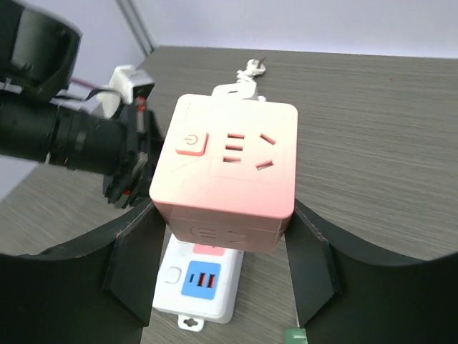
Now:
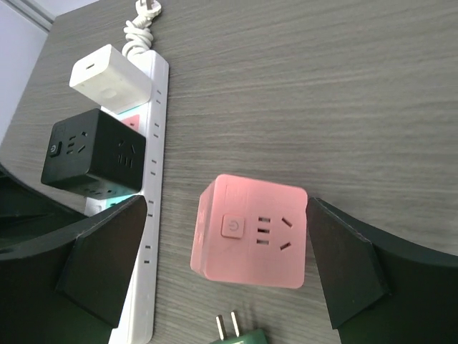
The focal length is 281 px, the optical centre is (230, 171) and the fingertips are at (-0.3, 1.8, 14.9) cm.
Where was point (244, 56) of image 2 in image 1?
[334, 126]
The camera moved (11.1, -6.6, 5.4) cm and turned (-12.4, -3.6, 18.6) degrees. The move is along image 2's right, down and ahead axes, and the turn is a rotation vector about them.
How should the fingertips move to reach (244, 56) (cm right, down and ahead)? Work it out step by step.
In image 1: (334, 126)
Lens distortion: small
With the camera's turn undone = (334, 126) rotated by (12.4, 3.6, -18.6) degrees = (331, 21)
Parallax in x = 331 - 244 = 87 px
Pixels from centre = 331 - 230 = 101 px
Depth = (focal length * move right - pixels from centre * move ahead) / parallax = (281 * 11.1 - 101 * 5.4) / 87 = (3119.1 - 545.4) / 87 = 2573.7 / 87 = 29.6 cm
Right of the camera = (x - centre x) * depth / focal length = (244 - 230) * 29.6 / 281 = 1.5 cm
Down from the camera = (y - centre y) * depth / focal length = (56 - 171) * 29.6 / 281 = -12.1 cm
From the fingertips = (right, down, depth) - fingertips = (1.5, -12.1, 29.6) - (-0.3, 1.8, 14.9) = (1.8, -13.9, 14.7) cm
Between the fingers? no
